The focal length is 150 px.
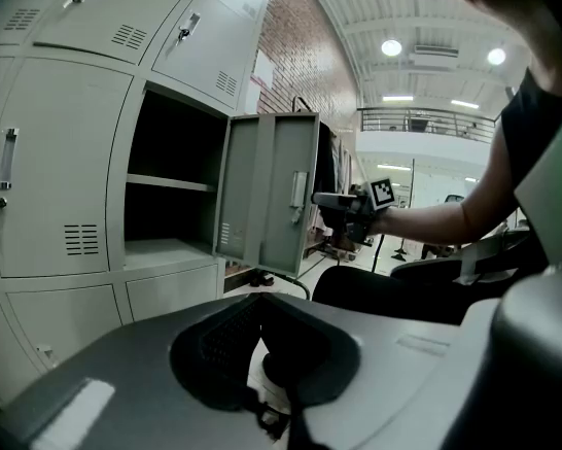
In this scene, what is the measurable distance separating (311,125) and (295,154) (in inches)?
3.39

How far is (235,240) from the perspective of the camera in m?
0.41

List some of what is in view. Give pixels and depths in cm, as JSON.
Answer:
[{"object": "door", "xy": [272, 201], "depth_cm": 38.0}]

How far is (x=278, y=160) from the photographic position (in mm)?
368

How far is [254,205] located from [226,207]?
0.09 m

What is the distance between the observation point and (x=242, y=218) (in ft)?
1.32

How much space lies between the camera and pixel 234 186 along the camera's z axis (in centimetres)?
40.2

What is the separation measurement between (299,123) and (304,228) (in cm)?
26.3

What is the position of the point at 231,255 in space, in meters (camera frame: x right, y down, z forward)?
(-0.139, 0.088, 0.417)

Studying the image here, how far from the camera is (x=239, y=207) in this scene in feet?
1.32

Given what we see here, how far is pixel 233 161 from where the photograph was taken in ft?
1.31

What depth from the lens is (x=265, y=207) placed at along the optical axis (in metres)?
0.38

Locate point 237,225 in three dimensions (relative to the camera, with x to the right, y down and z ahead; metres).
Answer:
(-0.118, 0.000, 0.406)

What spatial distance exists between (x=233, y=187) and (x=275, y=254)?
0.699ft

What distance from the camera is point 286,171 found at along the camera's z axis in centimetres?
36.5
